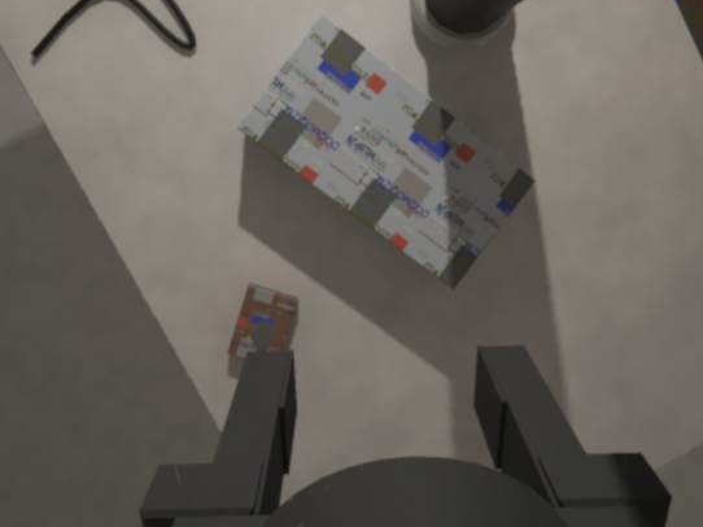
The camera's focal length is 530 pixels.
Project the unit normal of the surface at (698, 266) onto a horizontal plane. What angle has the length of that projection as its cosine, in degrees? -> Around 90 degrees
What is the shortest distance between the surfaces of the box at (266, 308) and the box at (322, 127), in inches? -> Around 3 in
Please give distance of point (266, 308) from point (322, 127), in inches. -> Around 6 in
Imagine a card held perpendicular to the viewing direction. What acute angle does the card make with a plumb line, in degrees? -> Around 81 degrees
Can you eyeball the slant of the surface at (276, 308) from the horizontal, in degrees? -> Around 0 degrees
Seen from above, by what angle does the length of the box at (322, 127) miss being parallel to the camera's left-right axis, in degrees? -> Around 37 degrees
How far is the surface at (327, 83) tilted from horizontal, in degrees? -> Around 0 degrees
